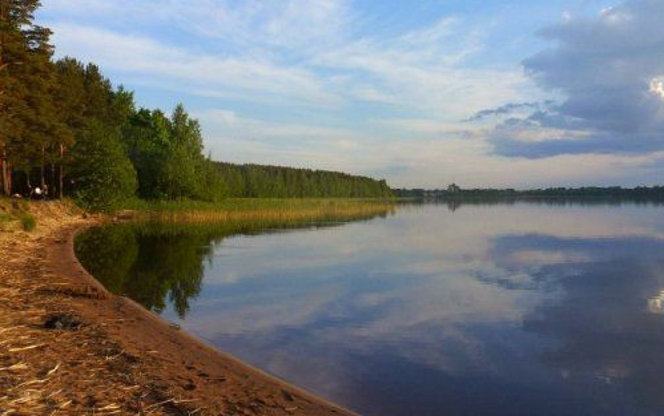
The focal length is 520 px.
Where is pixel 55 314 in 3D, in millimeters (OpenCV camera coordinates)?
(-5825, 2241, 11117)

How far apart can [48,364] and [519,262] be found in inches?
909

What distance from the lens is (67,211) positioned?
49.6 metres

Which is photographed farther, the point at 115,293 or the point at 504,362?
the point at 115,293

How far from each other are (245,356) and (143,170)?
6675cm

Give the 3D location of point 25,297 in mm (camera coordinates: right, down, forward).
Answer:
(-7418, 2161, 12807)

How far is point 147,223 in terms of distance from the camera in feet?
182

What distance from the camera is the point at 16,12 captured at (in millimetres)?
40044

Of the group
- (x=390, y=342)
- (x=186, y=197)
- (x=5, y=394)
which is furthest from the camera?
(x=186, y=197)

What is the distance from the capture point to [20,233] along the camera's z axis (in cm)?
2811

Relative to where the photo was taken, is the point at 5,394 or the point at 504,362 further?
the point at 504,362

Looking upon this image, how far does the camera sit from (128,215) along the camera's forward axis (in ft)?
202

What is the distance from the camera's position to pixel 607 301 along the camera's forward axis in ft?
55.6

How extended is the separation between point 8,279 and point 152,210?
172 feet

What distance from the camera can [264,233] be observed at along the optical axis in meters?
48.0

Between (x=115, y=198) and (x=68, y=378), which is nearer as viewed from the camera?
(x=68, y=378)

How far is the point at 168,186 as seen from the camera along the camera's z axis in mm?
71870

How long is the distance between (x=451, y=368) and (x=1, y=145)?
3579 centimetres

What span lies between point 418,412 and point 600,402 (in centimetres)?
329

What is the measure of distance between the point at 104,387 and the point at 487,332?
936cm

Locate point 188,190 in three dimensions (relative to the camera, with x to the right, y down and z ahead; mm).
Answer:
(-19906, -2399, 72845)

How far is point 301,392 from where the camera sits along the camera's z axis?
8.37 meters

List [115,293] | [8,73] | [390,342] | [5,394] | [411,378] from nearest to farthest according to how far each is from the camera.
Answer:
[5,394]
[411,378]
[390,342]
[115,293]
[8,73]
